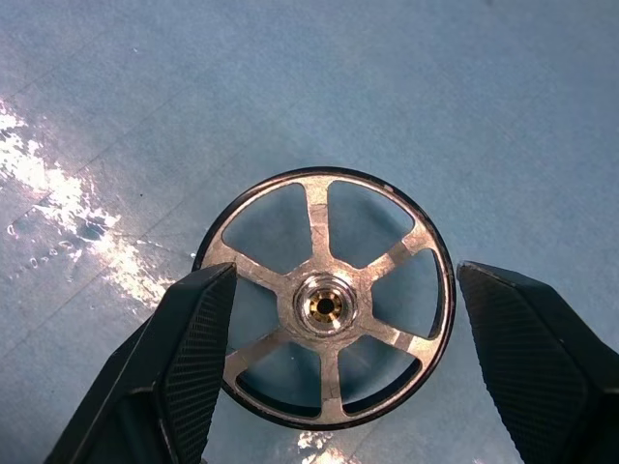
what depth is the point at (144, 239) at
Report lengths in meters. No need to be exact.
It's 0.14 meters away.

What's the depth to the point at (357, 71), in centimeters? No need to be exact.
Estimated at 17 centimeters.

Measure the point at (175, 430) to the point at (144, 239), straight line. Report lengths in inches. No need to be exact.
I get 4 inches.

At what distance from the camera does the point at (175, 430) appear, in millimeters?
The point at (175, 430) sits about 63 millimeters away.

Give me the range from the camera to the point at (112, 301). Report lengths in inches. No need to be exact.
It's 5 inches away.

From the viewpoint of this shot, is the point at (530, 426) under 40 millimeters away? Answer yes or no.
No.

